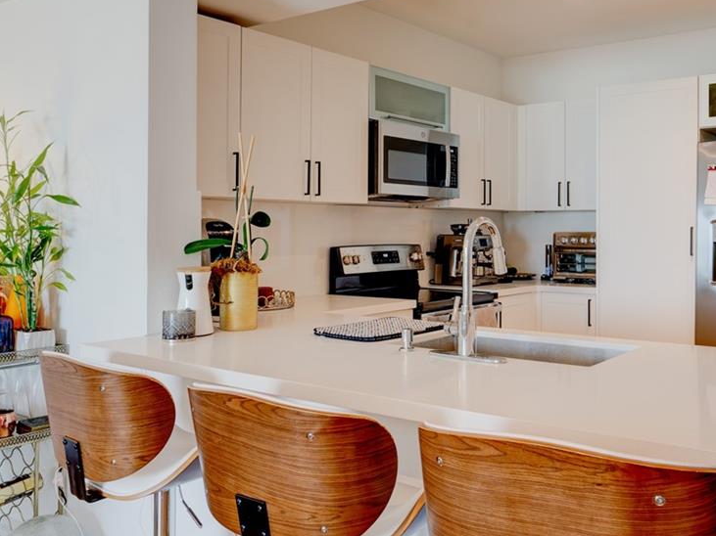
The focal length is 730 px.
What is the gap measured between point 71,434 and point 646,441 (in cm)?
141

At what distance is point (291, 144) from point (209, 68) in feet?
1.80

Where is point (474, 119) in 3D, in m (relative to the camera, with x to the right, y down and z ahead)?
(0.75, -0.95, 4.53)

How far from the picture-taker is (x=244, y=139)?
3175 millimetres

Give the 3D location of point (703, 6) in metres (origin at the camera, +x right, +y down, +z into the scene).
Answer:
(1.97, -1.49, 3.84)

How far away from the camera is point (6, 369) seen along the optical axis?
317cm

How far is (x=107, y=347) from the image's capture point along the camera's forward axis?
92.7 inches

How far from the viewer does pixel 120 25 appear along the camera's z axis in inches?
102

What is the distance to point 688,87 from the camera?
3.84 meters

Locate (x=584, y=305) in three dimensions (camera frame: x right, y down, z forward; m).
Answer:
(1.38, 0.22, 4.32)

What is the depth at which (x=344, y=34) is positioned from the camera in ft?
13.0

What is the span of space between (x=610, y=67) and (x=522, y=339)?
320cm

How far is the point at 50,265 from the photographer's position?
2951mm

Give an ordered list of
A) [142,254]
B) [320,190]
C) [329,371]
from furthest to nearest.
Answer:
[320,190], [142,254], [329,371]

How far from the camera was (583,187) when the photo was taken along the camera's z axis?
4677 mm

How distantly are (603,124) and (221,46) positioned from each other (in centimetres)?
232

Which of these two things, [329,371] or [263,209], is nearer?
[329,371]

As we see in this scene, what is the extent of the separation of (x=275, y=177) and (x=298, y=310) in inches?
23.7

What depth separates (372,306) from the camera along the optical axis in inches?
135

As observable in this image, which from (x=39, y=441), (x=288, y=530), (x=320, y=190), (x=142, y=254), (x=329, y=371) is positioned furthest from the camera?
(x=320, y=190)

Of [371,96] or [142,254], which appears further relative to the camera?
[371,96]

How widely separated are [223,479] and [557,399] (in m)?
0.70

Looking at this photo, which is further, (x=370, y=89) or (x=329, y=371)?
(x=370, y=89)
